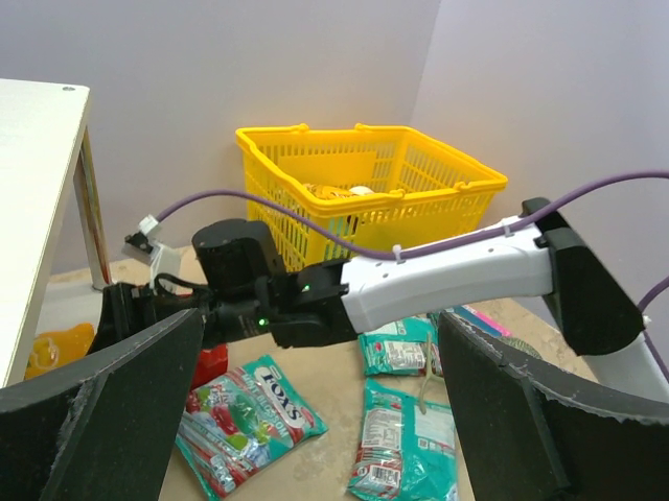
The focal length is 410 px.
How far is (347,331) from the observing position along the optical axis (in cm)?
37.6

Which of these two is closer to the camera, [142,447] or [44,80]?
[142,447]

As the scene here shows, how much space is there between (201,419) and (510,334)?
55.6cm

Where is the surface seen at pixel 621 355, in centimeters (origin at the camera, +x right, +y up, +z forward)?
(24.4, -8.9, 35.1)

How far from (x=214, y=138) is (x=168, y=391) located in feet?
2.330

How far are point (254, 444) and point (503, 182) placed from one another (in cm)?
62.0

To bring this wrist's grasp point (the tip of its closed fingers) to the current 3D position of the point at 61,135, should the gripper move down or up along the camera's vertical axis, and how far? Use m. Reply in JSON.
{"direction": "up", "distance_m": 0.124}

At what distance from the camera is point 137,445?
0.100 meters

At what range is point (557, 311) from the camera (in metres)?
0.344

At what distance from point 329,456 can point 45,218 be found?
422mm

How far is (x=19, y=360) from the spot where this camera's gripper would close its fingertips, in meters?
0.126

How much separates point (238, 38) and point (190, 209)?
32.4 centimetres

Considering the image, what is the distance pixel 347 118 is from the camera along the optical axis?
92.2 cm

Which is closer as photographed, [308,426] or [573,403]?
[573,403]

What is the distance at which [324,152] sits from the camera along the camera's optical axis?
88.2 centimetres

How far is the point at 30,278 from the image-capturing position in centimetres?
19.5

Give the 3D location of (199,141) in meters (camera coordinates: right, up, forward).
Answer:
(-0.259, 0.205, 0.740)

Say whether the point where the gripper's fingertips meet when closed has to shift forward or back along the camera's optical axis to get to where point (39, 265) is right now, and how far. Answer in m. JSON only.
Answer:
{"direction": "forward", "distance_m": 0.057}

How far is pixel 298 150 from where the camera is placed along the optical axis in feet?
2.768

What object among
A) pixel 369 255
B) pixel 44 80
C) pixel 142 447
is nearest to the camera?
pixel 142 447

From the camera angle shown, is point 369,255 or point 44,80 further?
point 44,80

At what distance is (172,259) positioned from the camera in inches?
17.27

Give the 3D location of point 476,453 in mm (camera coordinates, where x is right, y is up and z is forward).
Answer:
(36, -53, 108)

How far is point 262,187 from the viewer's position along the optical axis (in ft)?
2.368

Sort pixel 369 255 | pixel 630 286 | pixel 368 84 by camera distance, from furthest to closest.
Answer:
1. pixel 368 84
2. pixel 630 286
3. pixel 369 255

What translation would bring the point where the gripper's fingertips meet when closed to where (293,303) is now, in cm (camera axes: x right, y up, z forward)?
(-3.6, -2.1, 22.8)

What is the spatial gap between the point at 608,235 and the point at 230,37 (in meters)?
0.763
